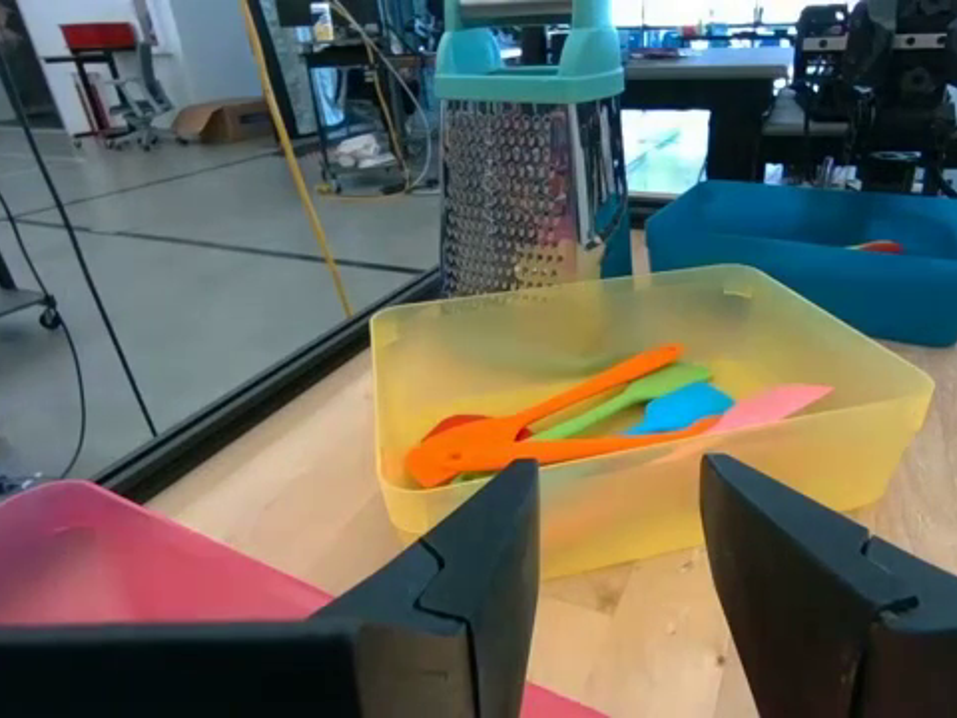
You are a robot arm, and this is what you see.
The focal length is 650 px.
Which side would I find the green spatula on relative to my fingers, left or right?
1. right 2. left
Answer:
1. right
Please report the distance between the fingertips and the yellow tray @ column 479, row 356.
1. 0.564 m 2. 0.310 m
Answer:
2. 0.310 m
Project the fingertip-to-green spatula vector onto the approach axis: how long is it?
1. 0.295 m 2. 0.063 m 3. 0.638 m 4. 0.136 m
Answer:
1. 0.295 m
